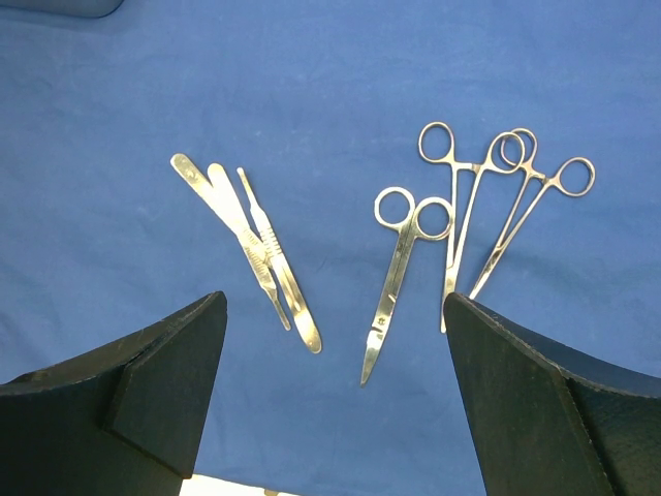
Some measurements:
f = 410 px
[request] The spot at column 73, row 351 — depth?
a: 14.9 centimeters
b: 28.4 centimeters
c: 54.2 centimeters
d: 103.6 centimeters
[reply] b
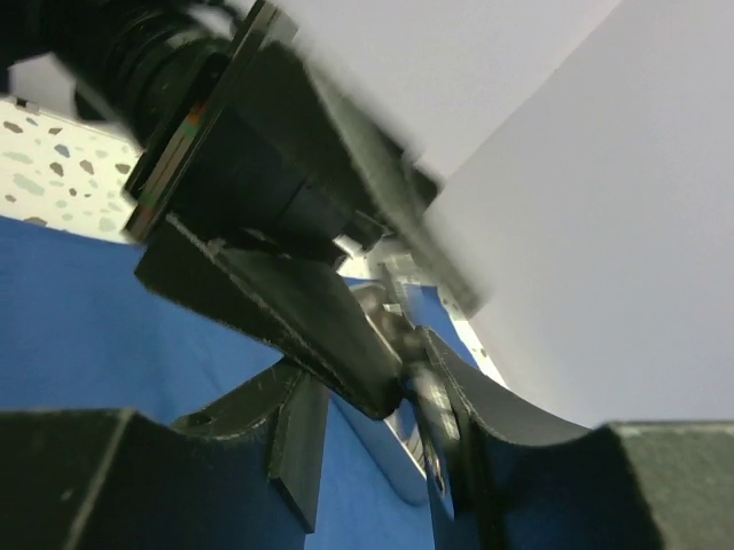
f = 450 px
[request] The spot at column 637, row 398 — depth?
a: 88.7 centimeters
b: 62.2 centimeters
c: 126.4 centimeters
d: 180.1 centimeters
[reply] b
